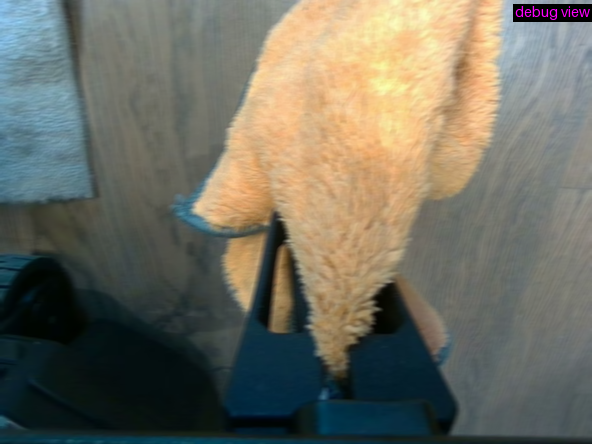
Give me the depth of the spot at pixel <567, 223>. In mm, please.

408

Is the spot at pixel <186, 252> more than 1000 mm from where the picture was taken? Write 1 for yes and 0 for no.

0

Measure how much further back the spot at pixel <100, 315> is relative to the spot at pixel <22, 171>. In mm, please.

83

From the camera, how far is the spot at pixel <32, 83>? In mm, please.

403

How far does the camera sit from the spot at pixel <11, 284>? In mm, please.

408

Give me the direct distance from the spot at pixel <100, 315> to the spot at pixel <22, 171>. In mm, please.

210

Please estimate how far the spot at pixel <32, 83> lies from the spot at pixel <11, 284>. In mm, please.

214

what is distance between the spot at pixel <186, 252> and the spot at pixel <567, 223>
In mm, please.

421

